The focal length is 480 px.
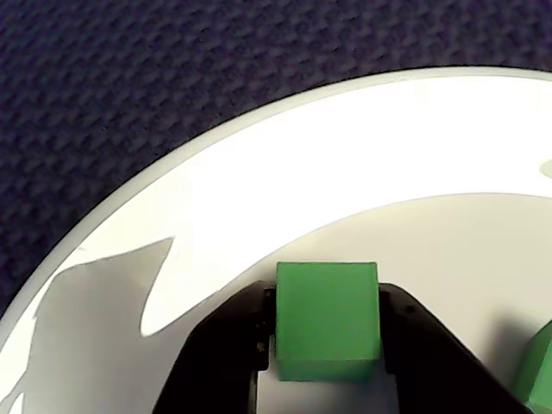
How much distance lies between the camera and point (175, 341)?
0.365ft

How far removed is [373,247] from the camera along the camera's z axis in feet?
0.386

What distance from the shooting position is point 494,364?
0.102 meters

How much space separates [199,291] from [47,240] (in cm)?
5.1

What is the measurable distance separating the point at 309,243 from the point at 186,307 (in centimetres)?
3.5

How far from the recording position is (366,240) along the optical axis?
11.8 centimetres

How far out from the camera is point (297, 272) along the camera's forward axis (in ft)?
0.339

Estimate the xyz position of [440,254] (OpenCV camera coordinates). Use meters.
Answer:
(0.033, 0.013, 0.116)

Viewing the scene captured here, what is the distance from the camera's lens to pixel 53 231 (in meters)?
0.120

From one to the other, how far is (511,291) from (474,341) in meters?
0.017

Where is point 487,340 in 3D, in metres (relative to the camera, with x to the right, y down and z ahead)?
(0.044, 0.034, 0.105)

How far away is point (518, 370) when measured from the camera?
0.329 feet

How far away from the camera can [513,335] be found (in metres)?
0.105

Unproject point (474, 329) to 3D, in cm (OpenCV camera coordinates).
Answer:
(4.0, 3.1, 10.7)

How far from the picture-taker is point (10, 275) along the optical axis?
112mm
